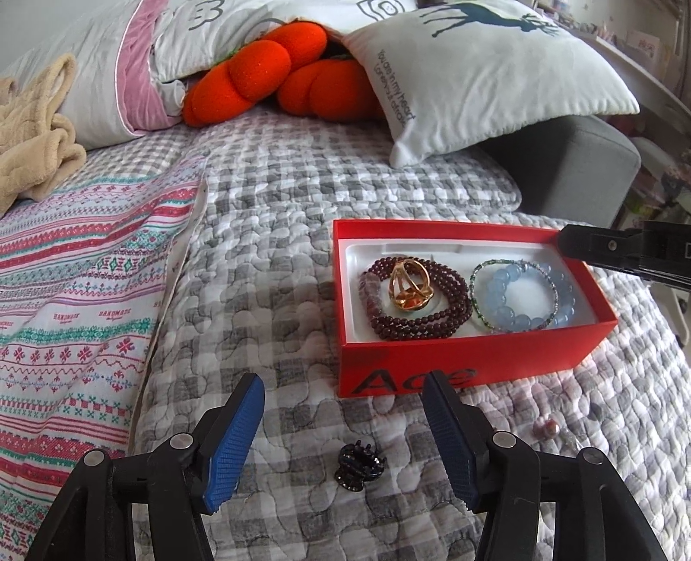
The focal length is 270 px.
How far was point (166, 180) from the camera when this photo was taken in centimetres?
38.6

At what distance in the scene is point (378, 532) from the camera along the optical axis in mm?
124

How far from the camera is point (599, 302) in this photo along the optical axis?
16.8 centimetres

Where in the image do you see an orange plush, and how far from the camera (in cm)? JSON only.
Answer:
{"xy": [277, 74], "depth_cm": 49.9}

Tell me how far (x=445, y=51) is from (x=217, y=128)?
44.5 cm

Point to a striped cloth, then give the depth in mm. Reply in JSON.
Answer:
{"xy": [87, 281], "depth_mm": 272}

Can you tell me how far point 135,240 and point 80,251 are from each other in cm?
11.7

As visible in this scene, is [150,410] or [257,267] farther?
[257,267]

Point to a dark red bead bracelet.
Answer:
(436, 322)

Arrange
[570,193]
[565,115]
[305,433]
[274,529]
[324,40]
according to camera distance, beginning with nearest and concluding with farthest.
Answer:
[274,529], [305,433], [565,115], [570,193], [324,40]

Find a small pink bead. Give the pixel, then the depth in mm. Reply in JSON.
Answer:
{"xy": [546, 427], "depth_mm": 159}

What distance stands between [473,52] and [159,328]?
0.483 meters

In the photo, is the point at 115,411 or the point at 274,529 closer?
the point at 274,529

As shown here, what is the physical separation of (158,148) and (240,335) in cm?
57.9

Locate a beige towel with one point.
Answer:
(35, 143)

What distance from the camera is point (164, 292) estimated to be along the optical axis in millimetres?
265

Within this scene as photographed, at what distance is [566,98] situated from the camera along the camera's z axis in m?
0.285

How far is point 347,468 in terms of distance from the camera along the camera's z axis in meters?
0.137

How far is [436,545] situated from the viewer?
11.8 cm

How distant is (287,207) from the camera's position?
12.52 inches

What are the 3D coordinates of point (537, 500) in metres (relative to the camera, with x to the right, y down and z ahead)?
(0.041, 0.046, 0.049)

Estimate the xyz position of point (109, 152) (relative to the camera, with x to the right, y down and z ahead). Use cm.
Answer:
(-54.6, -31.8, 53.0)

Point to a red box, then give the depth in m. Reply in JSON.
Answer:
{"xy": [471, 358], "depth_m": 0.155}
